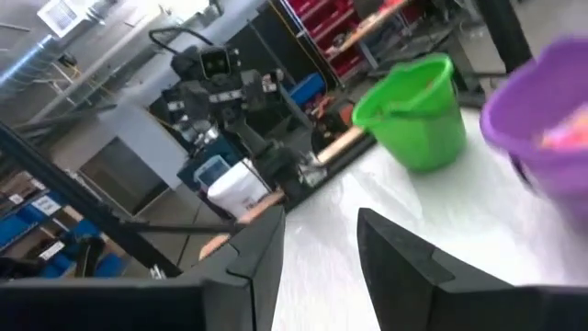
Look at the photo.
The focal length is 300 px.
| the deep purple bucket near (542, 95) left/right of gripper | right |
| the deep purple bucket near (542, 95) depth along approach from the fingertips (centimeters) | 20.5 |
